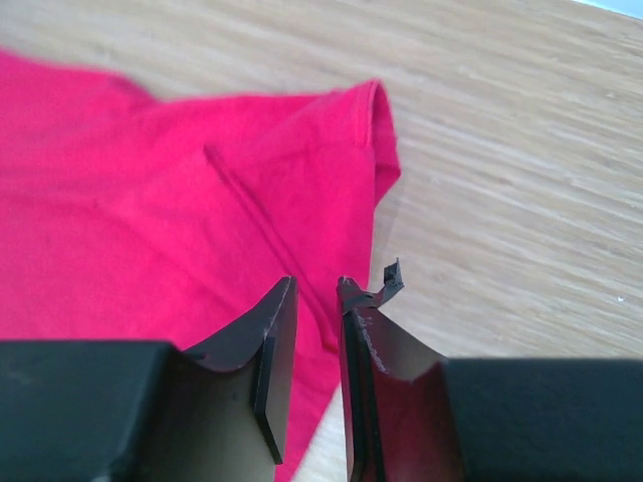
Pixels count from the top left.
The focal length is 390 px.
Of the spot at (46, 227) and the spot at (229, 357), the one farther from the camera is the spot at (46, 227).
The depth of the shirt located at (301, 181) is 283 mm.
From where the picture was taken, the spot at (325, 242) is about 277 mm away.
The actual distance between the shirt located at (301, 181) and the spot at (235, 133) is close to 61 mm.
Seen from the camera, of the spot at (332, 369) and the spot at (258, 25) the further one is the spot at (258, 25).
